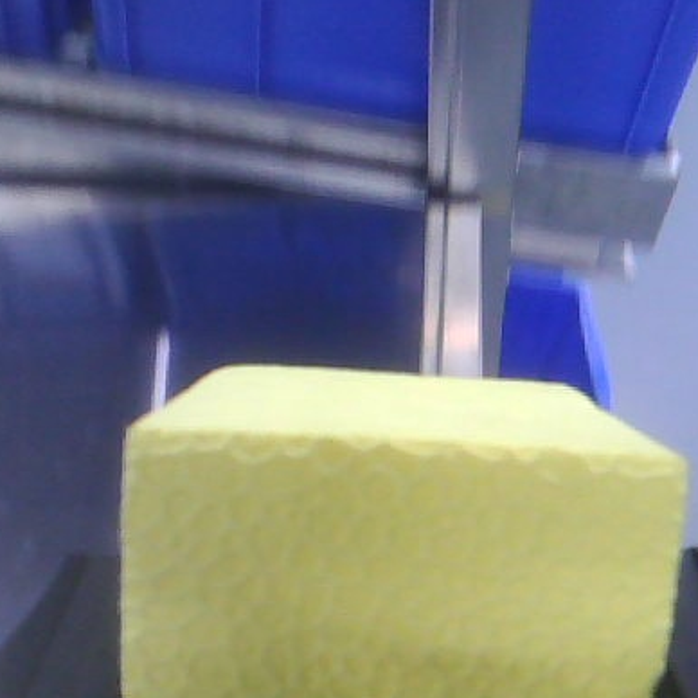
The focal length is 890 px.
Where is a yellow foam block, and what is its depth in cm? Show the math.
Position in the image: (391, 581)
Opposite edges: (123, 598), (673, 598)
Apparent size = 673 − 123 = 550 px
True size ≈ 5.2 cm
Depth = focal length × true size / apparent size = 890 × 5.2 / 550 = 8.4 cm
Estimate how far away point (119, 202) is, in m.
0.625
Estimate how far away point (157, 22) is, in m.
0.634
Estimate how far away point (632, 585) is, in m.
0.084
